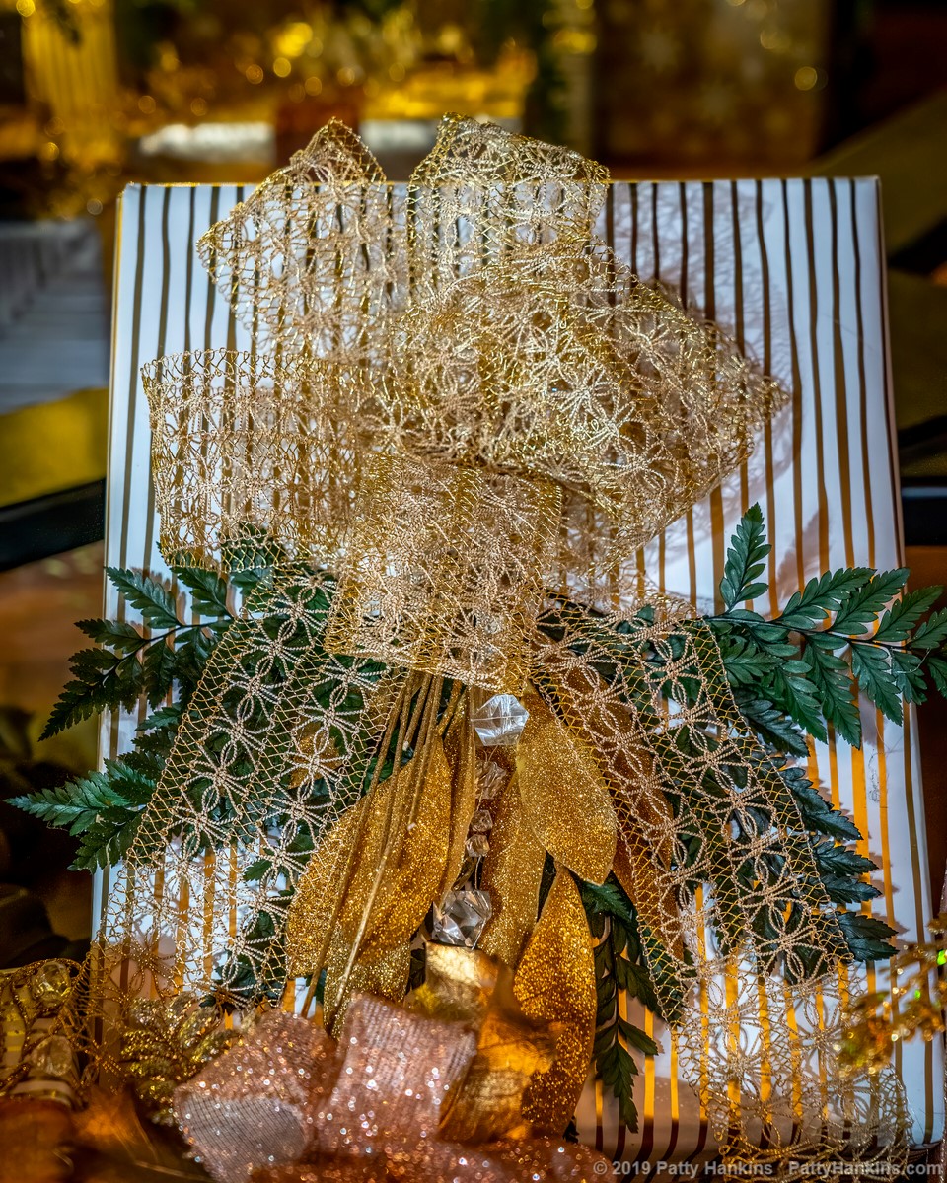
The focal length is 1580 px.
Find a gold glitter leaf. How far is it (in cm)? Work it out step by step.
Pixel: (558, 1002)
Edges: (556, 1135), (563, 869)
Span in pixels = sqrt((563 - 556)^2 + (1135 - 869)^2) = 266 px
Physical span: about 9.5 cm
Depth = focal length * physical span / span in pixels = 1580 * 9.5 / 266 = 56.4 cm
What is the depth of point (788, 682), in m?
0.597
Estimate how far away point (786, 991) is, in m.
0.572
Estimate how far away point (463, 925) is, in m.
0.574
